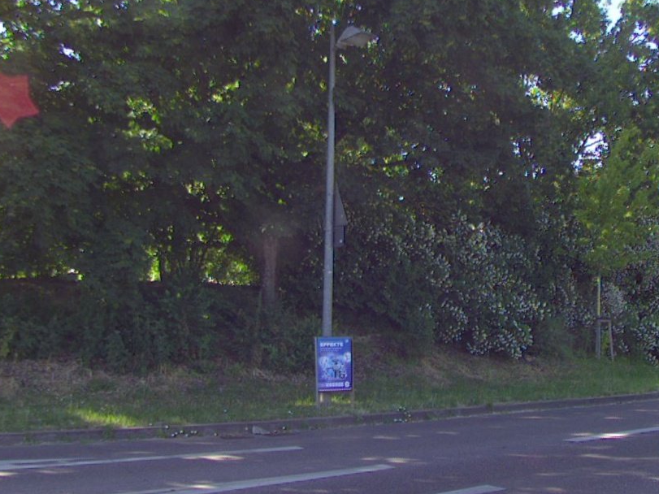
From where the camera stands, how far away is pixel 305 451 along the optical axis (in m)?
9.52

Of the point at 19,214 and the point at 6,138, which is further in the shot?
the point at 19,214

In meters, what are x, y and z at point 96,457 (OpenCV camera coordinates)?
(-2.64, 2.29, 9.01)

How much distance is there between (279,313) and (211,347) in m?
1.58

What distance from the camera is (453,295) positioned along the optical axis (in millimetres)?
20318

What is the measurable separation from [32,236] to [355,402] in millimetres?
6146

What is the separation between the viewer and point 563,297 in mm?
24446

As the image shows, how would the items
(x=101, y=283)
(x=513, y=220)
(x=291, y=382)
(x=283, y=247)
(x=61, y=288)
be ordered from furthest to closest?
(x=513, y=220) > (x=283, y=247) > (x=61, y=288) > (x=291, y=382) > (x=101, y=283)

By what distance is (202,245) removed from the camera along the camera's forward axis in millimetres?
20818

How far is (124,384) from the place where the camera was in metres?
13.6

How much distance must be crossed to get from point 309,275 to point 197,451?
31.6ft

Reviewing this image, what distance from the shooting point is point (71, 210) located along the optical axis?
501 inches

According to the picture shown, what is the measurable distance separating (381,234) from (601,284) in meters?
7.06

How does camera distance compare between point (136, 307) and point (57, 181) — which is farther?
point (136, 307)

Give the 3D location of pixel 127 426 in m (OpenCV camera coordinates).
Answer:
(-2.75, 2.35, 10.83)

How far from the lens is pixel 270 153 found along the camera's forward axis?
49.5 ft

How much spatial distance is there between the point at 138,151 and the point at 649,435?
9079 millimetres

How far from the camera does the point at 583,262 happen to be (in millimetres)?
25205

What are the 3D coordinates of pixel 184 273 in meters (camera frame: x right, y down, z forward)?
(-3.01, 0.54, 16.84)

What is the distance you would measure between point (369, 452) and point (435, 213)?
46.9 feet

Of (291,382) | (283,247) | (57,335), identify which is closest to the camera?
(57,335)

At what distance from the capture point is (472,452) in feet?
31.2
